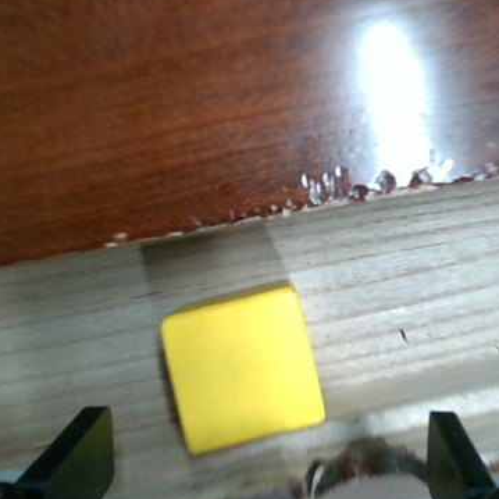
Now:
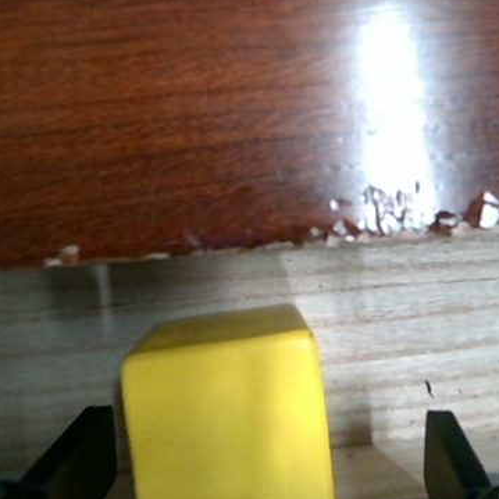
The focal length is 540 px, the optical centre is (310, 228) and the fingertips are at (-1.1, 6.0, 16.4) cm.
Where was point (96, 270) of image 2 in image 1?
[137, 266]
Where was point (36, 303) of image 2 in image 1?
[96, 297]
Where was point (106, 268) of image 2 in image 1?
[143, 266]
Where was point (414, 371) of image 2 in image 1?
[390, 323]
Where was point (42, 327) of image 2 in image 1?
[101, 315]
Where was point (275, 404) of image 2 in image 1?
[272, 343]
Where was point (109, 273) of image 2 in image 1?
[145, 270]
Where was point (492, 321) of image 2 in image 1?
[449, 277]
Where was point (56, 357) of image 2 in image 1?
[113, 338]
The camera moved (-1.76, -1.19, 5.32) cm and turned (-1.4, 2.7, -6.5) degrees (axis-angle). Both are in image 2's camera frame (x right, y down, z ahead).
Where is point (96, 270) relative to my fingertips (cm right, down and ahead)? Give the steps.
Same point in image 1: (137, 266)
Lens distortion: small
Corrected for the turn = (137, 266) rotated by (1.4, -2.7, 6.5) degrees = (106, 232)
Shift in y = 232 - 270 = -38 px
Pixels from centre = 232 - 228 = 4 px
Depth = (focal length * move down - pixels from centre * move ahead) / shift = (540 * (-1.19) - 4 * 5.32) / (-38) = (-642.6 - 21.28) / (-38) = -663.88 / (-38) = 17.5 cm
Right of the camera = (x - centre x) * depth / focal length = (96 - 310) * 17.5 / 540 = -6.9 cm
Down from the camera = (y - centre y) * depth / focal length = (270 - 228) * 17.5 / 540 = 1.4 cm
Offset = (right, down, depth) - fingertips = (-6.9, 1.4, 17.5) - (-1.1, 6.0, 16.4) = (-5.8, -4.6, 1.1) cm
Would closing now pinch that exact spot? no
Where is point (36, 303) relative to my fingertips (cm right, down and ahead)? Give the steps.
Same point in image 1: (96, 297)
Lens distortion: small
Corrected for the turn = (96, 297) rotated by (1.4, -2.7, 6.5) degrees = (61, 258)
Shift in y = 258 - 303 = -45 px
Pixels from centre = 258 - 228 = 30 px
Depth = (focal length * move down - pixels from centre * move ahead) / shift = (540 * (-1.19) - 30 * 5.32) / (-45) = (-642.6 - 159.6) / (-45) = -802.2 / (-45) = 17.8 cm
Right of the camera = (x - centre x) * depth / focal length = (36 - 310) * 17.8 / 540 = -9.0 cm
Down from the camera = (y - centre y) * depth / focal length = (303 - 228) * 17.8 / 540 = 2.5 cm
Offset = (right, down, depth) - fingertips = (-9.0, 2.5, 17.8) - (-1.1, 6.0, 16.4) = (-7.9, -3.5, 1.4) cm
Would closing now pinch that exact spot? no
